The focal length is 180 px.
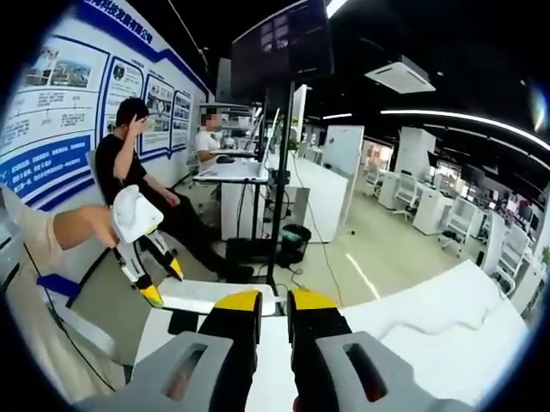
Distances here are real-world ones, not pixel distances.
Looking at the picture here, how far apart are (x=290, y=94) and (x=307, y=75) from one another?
0.196 metres

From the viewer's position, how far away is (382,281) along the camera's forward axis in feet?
4.596

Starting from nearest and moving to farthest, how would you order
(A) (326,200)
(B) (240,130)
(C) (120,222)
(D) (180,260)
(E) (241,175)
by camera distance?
(C) (120,222), (E) (241,175), (D) (180,260), (A) (326,200), (B) (240,130)

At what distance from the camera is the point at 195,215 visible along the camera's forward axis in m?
1.339

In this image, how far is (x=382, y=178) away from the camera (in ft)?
11.684

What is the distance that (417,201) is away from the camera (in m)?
2.666

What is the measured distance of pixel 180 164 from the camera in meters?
3.429

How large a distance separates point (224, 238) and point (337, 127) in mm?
2068

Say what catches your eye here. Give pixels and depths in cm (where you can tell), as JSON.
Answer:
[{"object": "strip", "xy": [219, 296]}, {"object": "monitor stand", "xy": [284, 146], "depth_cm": 72.9}, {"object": "table", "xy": [430, 318]}]

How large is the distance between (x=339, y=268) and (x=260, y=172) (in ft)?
4.387

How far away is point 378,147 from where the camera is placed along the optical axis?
4508mm

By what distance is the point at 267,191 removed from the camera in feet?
5.558

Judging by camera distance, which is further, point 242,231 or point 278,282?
point 242,231

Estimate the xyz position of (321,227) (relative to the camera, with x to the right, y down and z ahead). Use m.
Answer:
(0.510, 0.192, 1.895)

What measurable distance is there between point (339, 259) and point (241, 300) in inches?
71.16

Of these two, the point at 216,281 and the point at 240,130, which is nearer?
the point at 216,281

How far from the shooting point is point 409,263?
5.470 feet

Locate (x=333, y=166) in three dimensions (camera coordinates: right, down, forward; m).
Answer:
(0.817, -0.602, 2.383)
